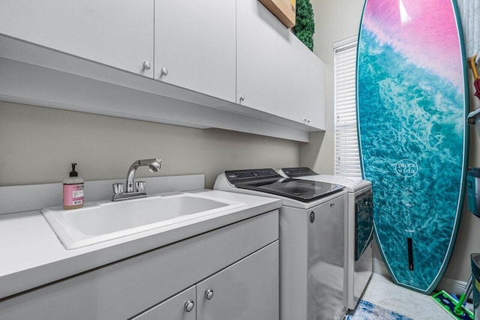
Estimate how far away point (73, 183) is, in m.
0.95
